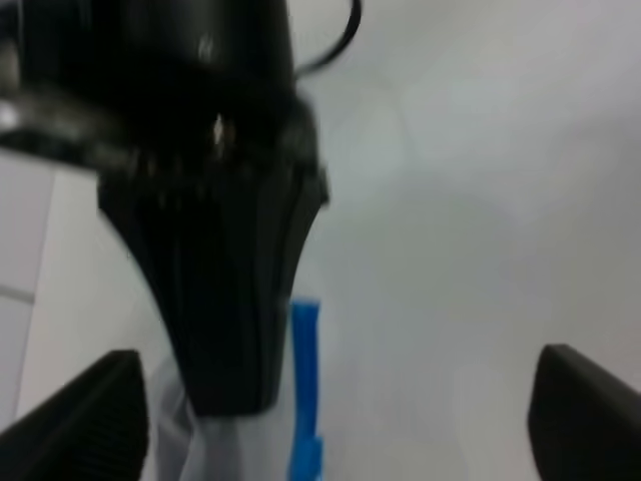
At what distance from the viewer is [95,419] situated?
0.10 metres

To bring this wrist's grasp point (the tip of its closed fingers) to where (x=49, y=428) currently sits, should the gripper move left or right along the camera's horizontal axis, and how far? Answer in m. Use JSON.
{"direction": "left", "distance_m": 0.044}

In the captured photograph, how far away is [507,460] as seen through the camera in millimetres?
189

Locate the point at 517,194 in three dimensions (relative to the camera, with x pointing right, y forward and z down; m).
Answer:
(0.067, 0.213, -0.017)

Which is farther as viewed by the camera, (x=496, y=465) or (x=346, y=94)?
(x=346, y=94)

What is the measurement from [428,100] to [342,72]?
4.7 centimetres

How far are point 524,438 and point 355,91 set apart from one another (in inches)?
6.02

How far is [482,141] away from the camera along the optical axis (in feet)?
0.74

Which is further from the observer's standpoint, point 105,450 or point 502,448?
point 502,448

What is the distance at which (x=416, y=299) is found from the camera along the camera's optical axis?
0.727ft

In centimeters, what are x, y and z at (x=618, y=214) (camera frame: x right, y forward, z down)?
(9.3, 19.5, -0.9)

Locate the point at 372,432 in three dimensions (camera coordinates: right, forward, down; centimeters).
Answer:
(1.7, 21.7, 6.7)

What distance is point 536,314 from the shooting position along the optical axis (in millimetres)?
198

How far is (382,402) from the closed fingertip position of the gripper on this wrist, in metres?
0.10

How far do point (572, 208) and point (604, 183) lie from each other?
0.041ft

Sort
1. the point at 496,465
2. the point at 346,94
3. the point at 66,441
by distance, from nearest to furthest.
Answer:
the point at 66,441 < the point at 496,465 < the point at 346,94

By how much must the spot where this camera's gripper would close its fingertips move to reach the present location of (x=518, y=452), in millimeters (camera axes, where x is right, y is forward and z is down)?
(56, 65, 34)

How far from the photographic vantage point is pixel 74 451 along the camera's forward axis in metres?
0.09

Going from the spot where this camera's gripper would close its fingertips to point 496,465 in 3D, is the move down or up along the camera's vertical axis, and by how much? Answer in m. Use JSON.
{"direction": "down", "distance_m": 0.039}

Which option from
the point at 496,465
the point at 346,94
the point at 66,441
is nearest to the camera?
the point at 66,441

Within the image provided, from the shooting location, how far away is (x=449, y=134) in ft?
0.77

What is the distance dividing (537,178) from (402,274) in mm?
58

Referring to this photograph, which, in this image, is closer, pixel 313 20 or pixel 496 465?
pixel 496 465

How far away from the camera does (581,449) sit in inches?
4.07

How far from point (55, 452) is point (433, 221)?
165 millimetres

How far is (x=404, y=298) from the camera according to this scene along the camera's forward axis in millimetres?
224
